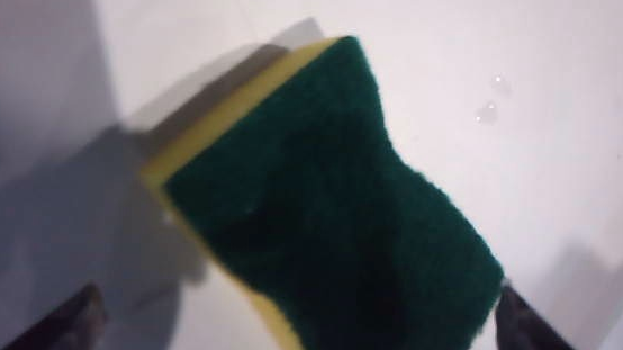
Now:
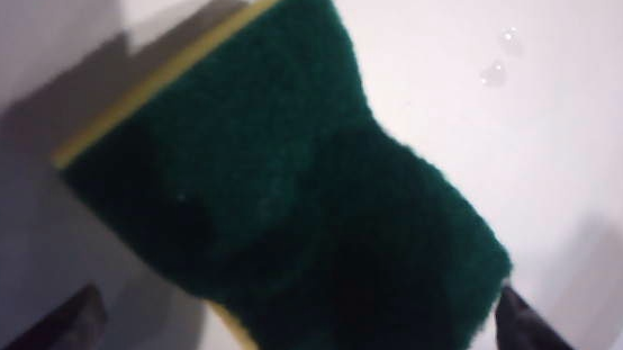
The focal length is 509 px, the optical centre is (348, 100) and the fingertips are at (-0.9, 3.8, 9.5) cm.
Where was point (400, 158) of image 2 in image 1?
[414, 183]
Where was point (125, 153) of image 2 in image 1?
[211, 171]
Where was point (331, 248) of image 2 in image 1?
[359, 255]
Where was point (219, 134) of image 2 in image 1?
[278, 158]
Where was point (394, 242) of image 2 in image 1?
[409, 253]
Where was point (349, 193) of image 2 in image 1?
[374, 210]
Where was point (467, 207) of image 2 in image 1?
[468, 227]
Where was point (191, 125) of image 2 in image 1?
[258, 150]
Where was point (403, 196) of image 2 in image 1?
[416, 215]
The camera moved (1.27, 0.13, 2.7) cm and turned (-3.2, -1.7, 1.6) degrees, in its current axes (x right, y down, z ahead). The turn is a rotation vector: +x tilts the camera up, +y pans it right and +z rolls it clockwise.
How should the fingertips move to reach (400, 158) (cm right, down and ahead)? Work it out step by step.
In image 1: (414, 183)
Lens distortion: small
Corrected for the turn = (414, 183) rotated by (3.2, 1.7, -1.6) degrees = (431, 152)
Disparity in x = 431 - 400 = 31 px
Pixels from centre = 431 - 348 = 83 px
Depth = (focal length * move right - pixels from centre * move ahead) / disparity = (509 * 1.27 - 83 * 2.7) / 31 = (646.43 - 224.1) / 31 = 422.33 / 31 = 13.6 cm
Right of the camera = (x - centre x) * depth / focal length = (400 - 348) * 13.6 / 509 = 1.4 cm
Down from the camera = (y - centre y) * depth / focal length = (158 - 100) * 13.6 / 509 = 1.5 cm
From the fingertips = (right, down, depth) - fingertips = (1.4, 1.5, 13.6) - (-0.9, 3.8, 9.5) = (2.3, -2.3, 4.1) cm
Between the fingers? no
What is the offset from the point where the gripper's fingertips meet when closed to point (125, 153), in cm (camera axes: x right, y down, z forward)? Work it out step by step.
In image 1: (211, 171)
Lens distortion: small
Corrected for the turn = (211, 171) rotated by (3.2, 1.7, -1.6) degrees = (229, 145)
Disparity in x = 229 - 125 = 104 px
Pixels from centre = 229 - 348 = -119 px
Depth = (focal length * move right - pixels from centre * move ahead) / disparity = (509 * 1.27 - (-119) * 2.7) / 104 = (646.43 - (-321.3)) / 104 = 967.73 / 104 = 9.3 cm
Right of the camera = (x - centre x) * depth / focal length = (125 - 348) * 9.3 / 509 = -4.1 cm
Down from the camera = (y - centre y) * depth / focal length = (153 - 100) * 9.3 / 509 = 1.0 cm
From the fingertips = (right, down, depth) - fingertips = (-4.1, 1.0, 9.3) - (-0.9, 3.8, 9.5) = (-3.2, -2.8, -0.2) cm
Between the fingers? no
